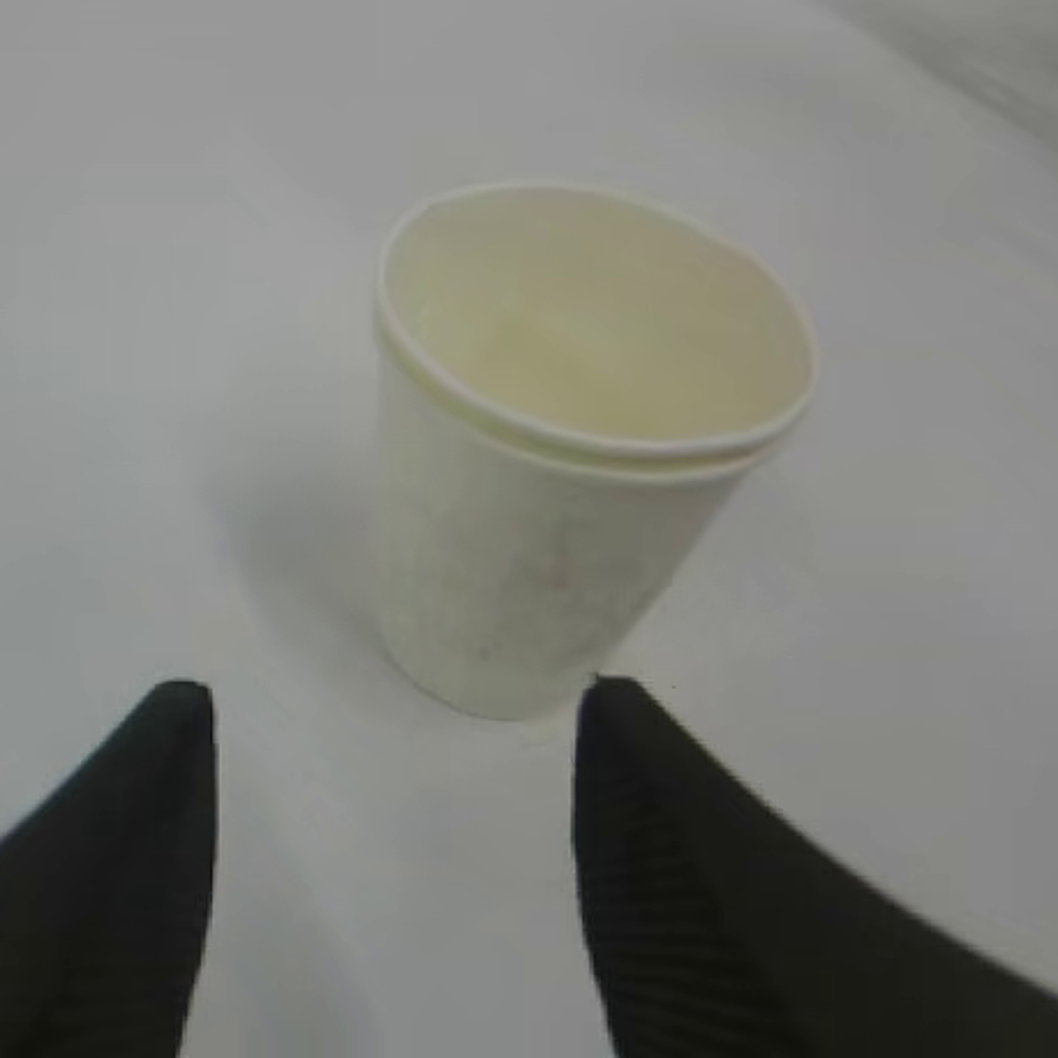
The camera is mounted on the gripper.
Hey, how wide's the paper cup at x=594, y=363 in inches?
2.5 inches.

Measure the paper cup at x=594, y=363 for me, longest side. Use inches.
3.5 inches.

